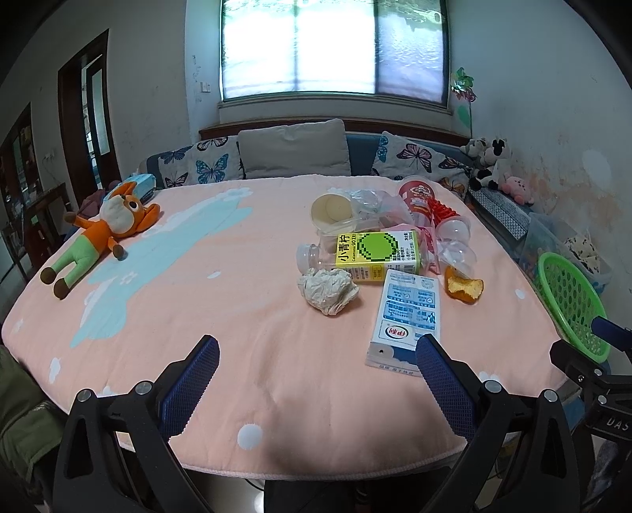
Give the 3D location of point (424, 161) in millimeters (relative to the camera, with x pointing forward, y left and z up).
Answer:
(1162, -605, 594)

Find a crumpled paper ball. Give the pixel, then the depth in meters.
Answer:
(329, 290), 0.244 meters

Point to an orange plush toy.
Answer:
(103, 233)

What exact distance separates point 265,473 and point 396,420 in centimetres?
11.7

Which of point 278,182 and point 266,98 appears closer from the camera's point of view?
point 278,182

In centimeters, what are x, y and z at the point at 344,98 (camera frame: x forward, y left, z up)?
(162.9, -24.2, 139.3)

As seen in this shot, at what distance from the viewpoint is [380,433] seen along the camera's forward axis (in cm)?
16.3

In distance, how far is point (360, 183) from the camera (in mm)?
628

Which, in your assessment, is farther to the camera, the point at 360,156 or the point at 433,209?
the point at 360,156

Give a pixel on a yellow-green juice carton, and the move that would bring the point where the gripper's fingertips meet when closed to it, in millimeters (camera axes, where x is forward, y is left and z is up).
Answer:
(375, 253), offset (148, -71, 53)

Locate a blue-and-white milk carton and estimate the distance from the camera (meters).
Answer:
(407, 320), 0.213 meters

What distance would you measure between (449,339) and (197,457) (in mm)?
278

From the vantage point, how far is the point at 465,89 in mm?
1020

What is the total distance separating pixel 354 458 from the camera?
0.15 m

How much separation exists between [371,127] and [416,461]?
1733mm

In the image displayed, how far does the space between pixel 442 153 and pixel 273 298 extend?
145.8 cm

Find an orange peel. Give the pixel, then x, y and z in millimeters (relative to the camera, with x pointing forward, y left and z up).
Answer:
(463, 287), at (277, -195, -26)

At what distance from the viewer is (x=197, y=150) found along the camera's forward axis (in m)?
1.17

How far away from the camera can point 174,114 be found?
1218 mm

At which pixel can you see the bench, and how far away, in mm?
(166, 300), 290 mm

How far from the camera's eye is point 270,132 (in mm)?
1168

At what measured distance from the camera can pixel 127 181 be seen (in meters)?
0.54

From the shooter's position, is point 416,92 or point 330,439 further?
point 416,92
